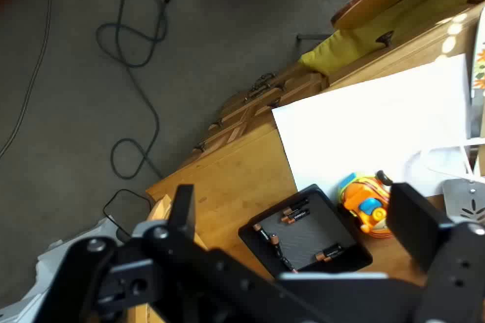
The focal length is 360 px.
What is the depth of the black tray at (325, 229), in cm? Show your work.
Real size ≈ 17.7 cm
Edges: (264, 266), (351, 218)
Size in the image = √((351 - 264)² + (266 - 218)²) = 99 px
Depth = focal length · real size / size in the image = 360 · 17.7 / 99 = 64.4 cm
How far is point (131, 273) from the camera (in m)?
0.111
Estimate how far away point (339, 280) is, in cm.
9.7
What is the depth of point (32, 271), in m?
2.142
